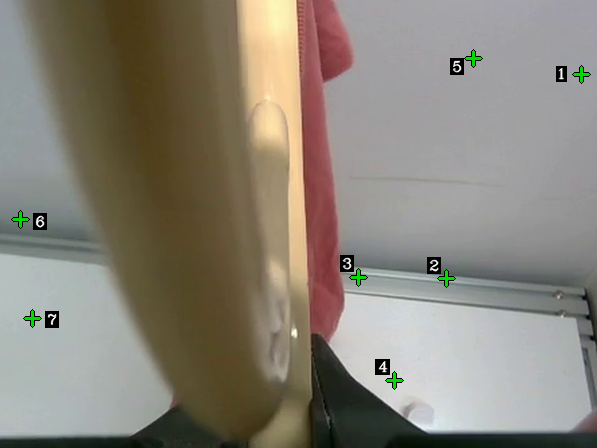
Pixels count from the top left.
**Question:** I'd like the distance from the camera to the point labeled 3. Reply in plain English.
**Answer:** Approximately 69.9cm.

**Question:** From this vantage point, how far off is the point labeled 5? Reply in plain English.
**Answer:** That's 46.7cm.

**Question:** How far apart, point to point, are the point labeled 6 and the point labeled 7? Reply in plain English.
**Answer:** They're about 16.4cm apart.

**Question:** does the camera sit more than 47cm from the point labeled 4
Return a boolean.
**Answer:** true

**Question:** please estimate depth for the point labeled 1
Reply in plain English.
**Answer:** I'd estimate 46.4cm.

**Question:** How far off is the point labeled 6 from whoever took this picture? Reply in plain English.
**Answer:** Roughly 74.5cm from the viewpoint.

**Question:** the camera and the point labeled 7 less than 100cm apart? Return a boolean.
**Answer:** true

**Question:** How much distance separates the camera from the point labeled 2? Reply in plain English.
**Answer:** Estimated at 69.6cm.

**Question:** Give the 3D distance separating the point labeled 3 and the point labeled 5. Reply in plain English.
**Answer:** I get 32.3cm.

